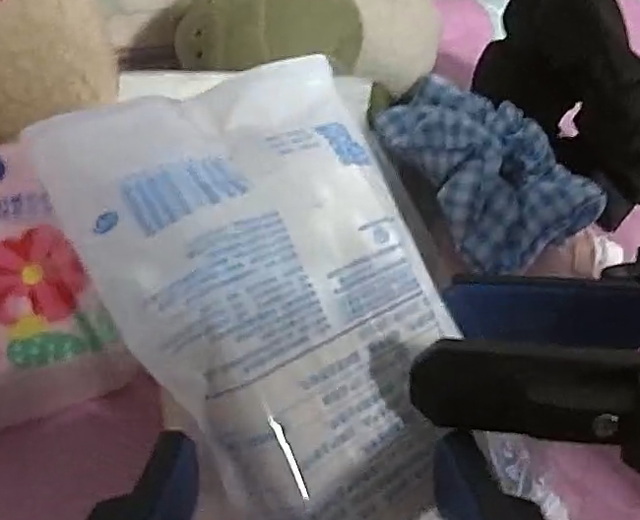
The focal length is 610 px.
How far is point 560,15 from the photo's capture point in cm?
20.2

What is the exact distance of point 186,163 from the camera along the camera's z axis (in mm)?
126

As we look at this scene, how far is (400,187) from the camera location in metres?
0.190

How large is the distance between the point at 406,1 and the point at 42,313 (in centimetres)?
17.3

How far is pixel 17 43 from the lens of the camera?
0.141 metres

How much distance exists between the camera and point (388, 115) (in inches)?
7.75

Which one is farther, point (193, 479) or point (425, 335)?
point (425, 335)

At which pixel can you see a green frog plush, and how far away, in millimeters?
[280, 11], 178 millimeters

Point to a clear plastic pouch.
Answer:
(269,286)

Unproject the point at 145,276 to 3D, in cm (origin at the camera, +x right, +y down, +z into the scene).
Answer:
(-3.4, 0.3, 11.6)

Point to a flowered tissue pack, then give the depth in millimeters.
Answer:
(5, 286), 125 millimeters

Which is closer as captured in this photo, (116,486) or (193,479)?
(193,479)

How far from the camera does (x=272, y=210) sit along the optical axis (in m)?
0.127

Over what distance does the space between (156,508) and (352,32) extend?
168 millimetres

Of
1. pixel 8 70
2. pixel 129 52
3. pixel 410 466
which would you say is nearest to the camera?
pixel 410 466

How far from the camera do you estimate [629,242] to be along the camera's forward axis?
24.5cm

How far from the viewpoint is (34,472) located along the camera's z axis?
12.7 cm

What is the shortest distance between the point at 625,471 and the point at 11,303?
186mm

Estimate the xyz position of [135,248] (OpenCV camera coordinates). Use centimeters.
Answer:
(-3.7, -0.3, 11.7)
